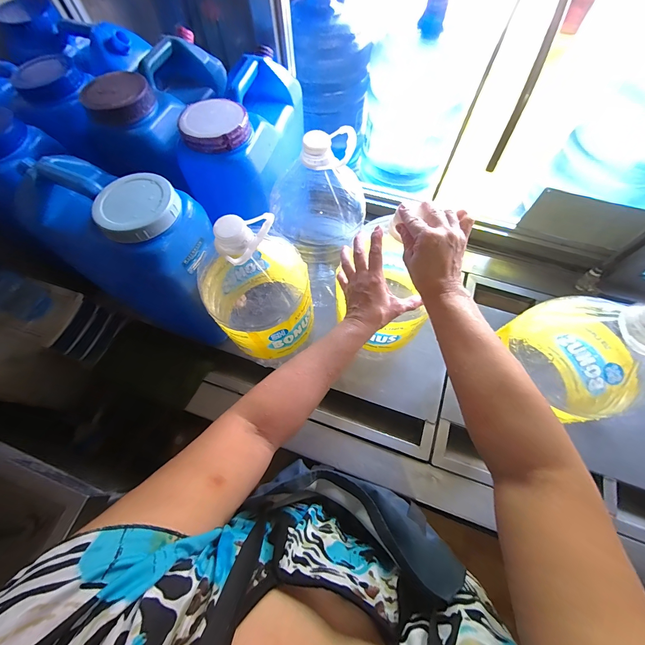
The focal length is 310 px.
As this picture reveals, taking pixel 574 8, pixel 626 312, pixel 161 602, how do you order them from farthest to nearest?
1. pixel 574 8
2. pixel 626 312
3. pixel 161 602

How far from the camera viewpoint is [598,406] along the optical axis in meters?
0.564

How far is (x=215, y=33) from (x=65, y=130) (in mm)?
702

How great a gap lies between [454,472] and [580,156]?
2.881 ft

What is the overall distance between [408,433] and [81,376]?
3.078ft

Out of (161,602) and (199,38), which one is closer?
(161,602)

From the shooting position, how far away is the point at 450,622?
0.216 m

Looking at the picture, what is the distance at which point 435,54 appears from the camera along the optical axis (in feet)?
2.492

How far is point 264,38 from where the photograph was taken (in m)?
0.648

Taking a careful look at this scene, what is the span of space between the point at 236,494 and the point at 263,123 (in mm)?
628

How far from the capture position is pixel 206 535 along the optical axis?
0.764 ft

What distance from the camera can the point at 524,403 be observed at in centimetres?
28.8

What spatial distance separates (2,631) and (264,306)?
387 mm

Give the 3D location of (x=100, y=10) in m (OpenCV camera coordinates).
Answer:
(-0.616, -0.864, 0.845)

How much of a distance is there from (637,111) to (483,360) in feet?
2.818

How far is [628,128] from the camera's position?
2.432 feet

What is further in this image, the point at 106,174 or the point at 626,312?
the point at 106,174

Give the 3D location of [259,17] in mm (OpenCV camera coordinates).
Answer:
(-127, -615, 617)

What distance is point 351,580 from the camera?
0.228 m

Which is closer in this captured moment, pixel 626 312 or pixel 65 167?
pixel 626 312

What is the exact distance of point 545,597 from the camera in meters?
0.204

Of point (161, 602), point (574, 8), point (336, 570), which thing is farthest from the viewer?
point (574, 8)

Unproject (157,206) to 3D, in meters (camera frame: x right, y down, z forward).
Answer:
(-0.248, -0.174, 0.462)
